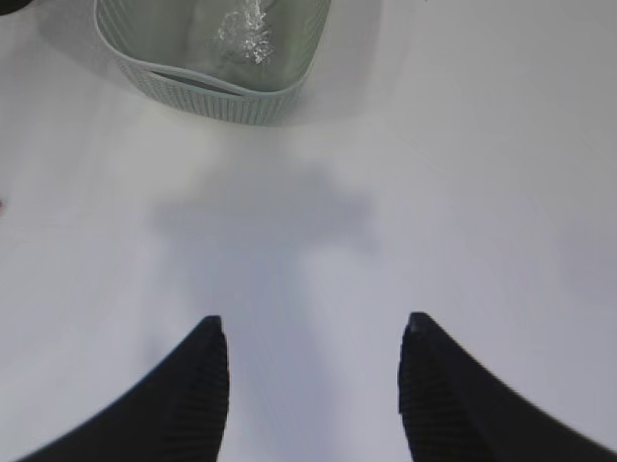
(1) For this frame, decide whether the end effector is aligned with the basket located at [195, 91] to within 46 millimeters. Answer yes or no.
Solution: No
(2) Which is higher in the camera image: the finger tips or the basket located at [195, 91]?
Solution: The basket located at [195, 91]
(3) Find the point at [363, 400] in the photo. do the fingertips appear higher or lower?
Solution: Higher
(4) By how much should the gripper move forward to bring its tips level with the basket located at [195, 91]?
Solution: Approx. 10.0 inches
